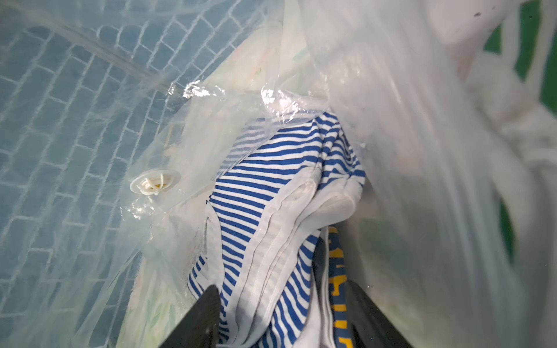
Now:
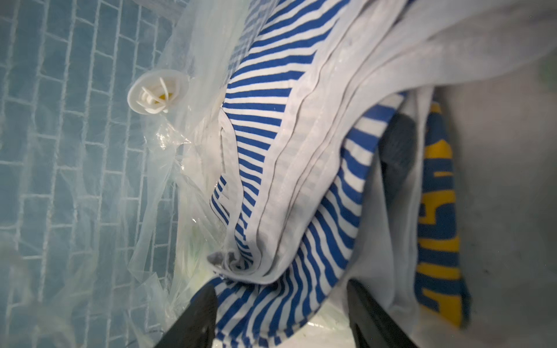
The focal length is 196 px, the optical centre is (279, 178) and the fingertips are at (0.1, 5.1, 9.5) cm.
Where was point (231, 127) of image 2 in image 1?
[216, 218]
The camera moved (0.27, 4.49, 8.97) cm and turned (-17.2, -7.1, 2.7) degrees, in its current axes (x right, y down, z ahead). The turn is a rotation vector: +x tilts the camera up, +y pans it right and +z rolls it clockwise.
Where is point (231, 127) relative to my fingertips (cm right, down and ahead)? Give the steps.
Match in image 1: (216, 218)
Lens distortion: small, but non-square pixels can throw off triangulation
Depth ≈ 18.3 cm
Right of the camera ≈ -4.5 cm
Down from the camera ≈ -4.5 cm
Offset = (right, down, depth) - fingertips = (-4.5, -4.5, 18.3) - (0.1, 5.1, 9.5) = (-4.6, -9.6, 8.8) cm
Is that point where the fingertips would close? no
